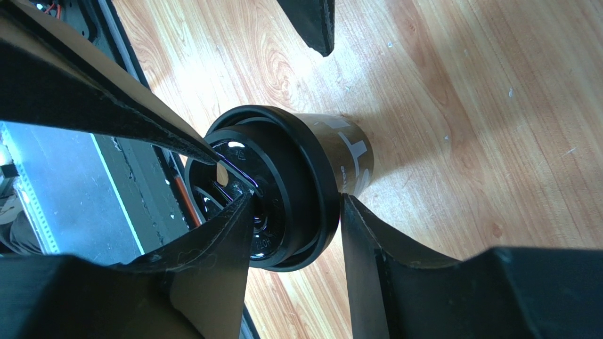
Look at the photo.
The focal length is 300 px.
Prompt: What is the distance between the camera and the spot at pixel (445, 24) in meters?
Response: 0.175 m

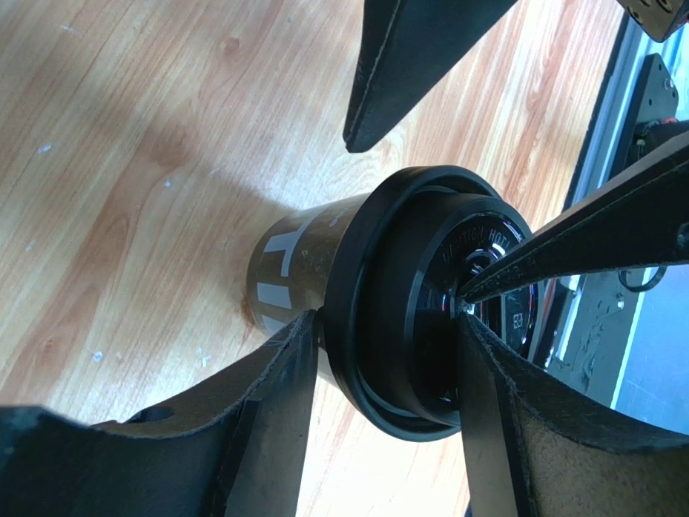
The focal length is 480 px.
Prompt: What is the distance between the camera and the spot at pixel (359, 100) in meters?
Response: 0.131 m

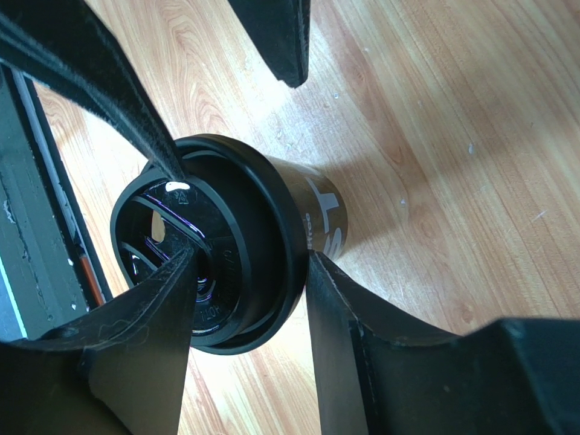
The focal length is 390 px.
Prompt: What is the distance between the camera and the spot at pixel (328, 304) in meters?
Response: 0.100 m

